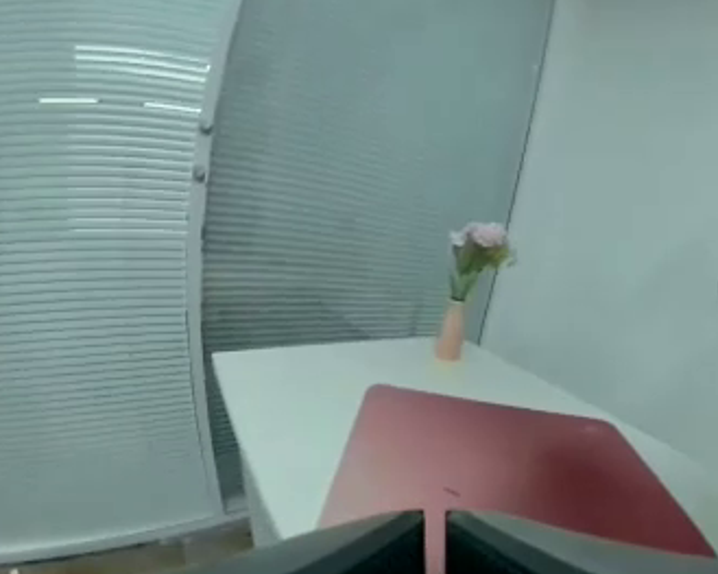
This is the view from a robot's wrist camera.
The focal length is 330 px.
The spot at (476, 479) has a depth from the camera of 30.9 centimetres.
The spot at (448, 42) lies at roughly 93.7 centimetres from the camera.
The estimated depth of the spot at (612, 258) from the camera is 94.4 centimetres.
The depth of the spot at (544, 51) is 111.0 centimetres.
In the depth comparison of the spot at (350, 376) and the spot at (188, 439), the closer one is the spot at (350, 376).
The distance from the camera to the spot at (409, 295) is 110.7 centimetres.
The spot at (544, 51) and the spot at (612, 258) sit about 91.5 centimetres from each other.
